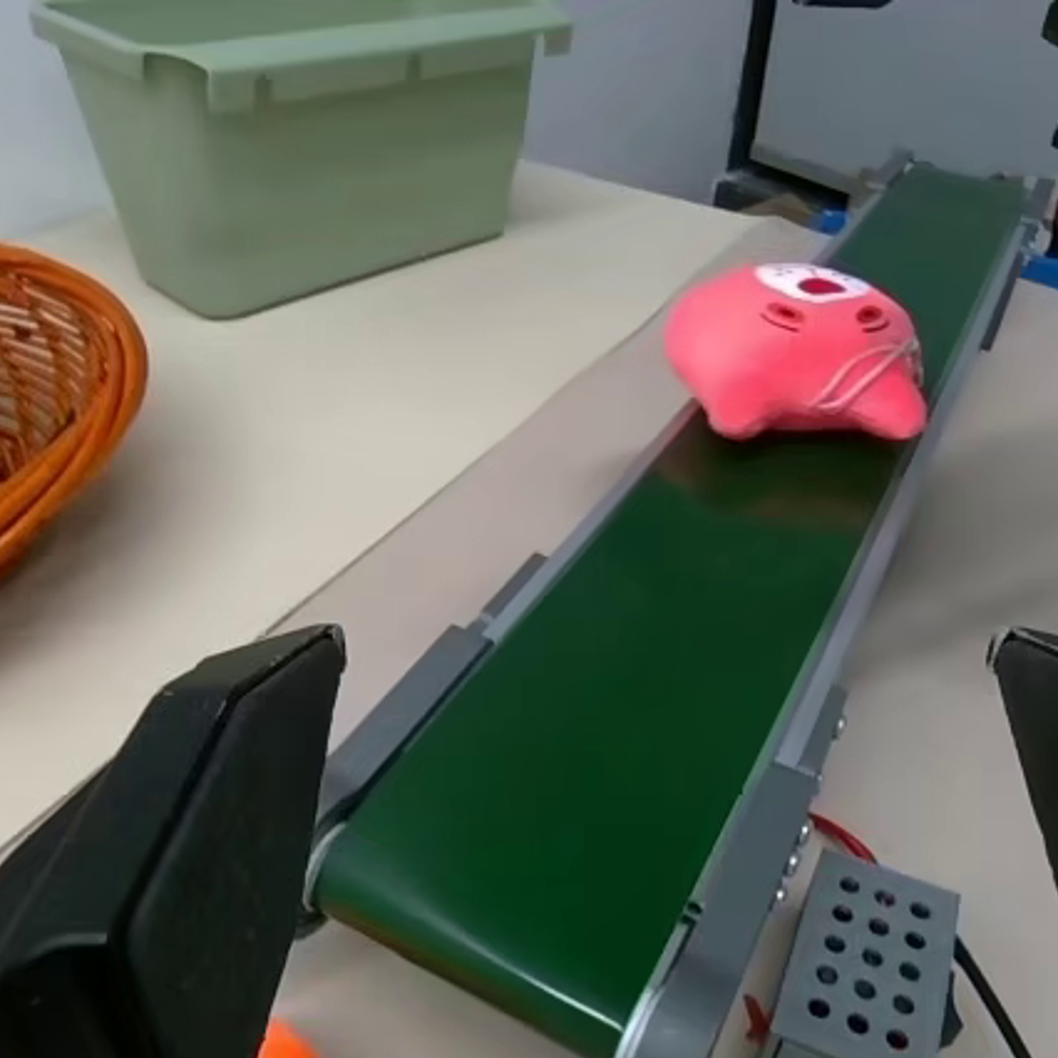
How much jaw opening does the toy at (778, 346) require?
3.3 inches
